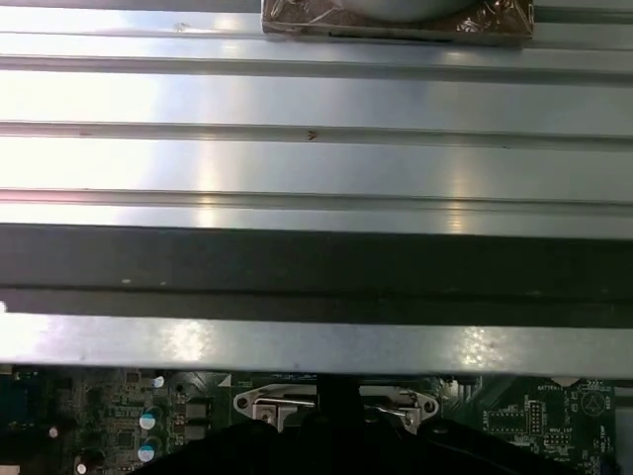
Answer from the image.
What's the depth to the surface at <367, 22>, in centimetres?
22.4 centimetres.

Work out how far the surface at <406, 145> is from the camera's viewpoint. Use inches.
9.0 inches.

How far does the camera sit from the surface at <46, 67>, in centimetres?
22.9 centimetres.

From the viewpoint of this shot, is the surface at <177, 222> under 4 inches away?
Nope.

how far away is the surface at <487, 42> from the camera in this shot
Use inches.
9.0 inches.

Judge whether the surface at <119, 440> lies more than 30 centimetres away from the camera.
Nope.

